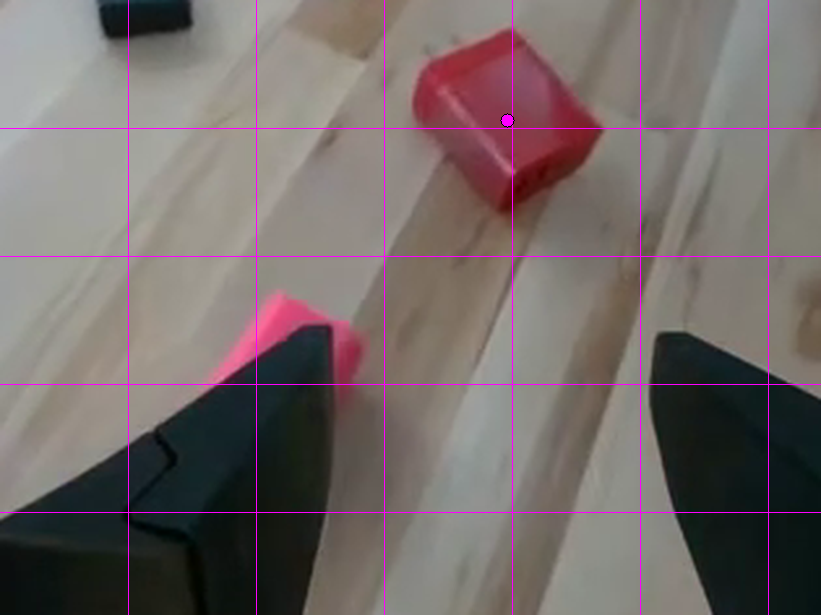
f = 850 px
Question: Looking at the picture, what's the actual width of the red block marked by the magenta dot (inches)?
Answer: Around 2.4 inches across.

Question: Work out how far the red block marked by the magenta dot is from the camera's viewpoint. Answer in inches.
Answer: 12.0 inches or so.

